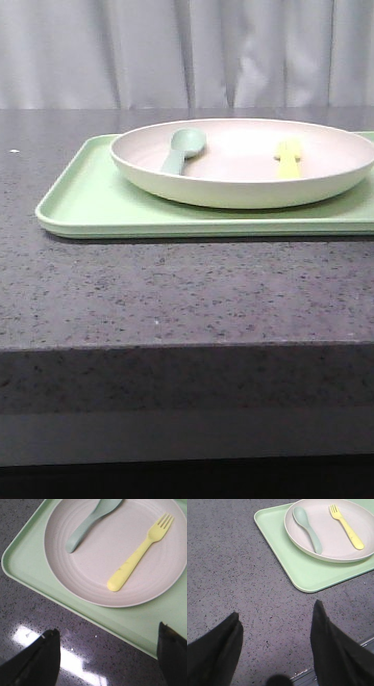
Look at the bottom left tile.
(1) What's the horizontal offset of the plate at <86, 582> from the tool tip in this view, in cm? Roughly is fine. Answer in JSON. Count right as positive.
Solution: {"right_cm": -3}
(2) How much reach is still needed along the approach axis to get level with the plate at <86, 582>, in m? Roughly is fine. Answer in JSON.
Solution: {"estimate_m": 0.19}
